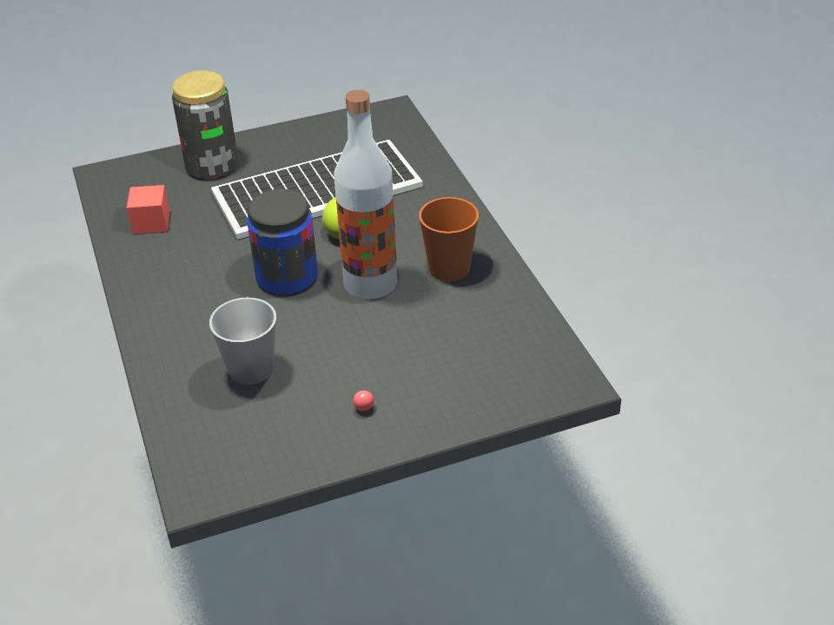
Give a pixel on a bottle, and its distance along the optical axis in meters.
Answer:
(365,207), 1.521 meters

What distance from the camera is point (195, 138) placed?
179.6cm

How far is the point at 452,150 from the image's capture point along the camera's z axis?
10.865 ft

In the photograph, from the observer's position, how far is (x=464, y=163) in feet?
10.700

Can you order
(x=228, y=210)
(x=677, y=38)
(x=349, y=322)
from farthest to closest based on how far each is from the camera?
(x=677, y=38)
(x=228, y=210)
(x=349, y=322)

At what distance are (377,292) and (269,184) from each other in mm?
312

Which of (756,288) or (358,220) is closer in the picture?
(358,220)

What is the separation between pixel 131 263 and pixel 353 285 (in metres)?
0.337

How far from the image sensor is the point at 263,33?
3.859 m

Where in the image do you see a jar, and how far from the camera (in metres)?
(204,124), 1.780 metres

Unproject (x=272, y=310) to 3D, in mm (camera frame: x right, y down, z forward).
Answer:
(-183, -3, 1483)

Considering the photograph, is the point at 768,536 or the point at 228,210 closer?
the point at 228,210

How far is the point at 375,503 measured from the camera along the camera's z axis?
7.766ft

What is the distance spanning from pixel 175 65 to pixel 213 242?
2.149 m

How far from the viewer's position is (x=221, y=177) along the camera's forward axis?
1856 millimetres

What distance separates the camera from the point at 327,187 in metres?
1.804

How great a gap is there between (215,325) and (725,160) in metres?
2.120

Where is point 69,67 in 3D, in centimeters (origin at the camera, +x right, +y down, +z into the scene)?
(-110.3, -78.0, 372.7)

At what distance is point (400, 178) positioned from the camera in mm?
1812
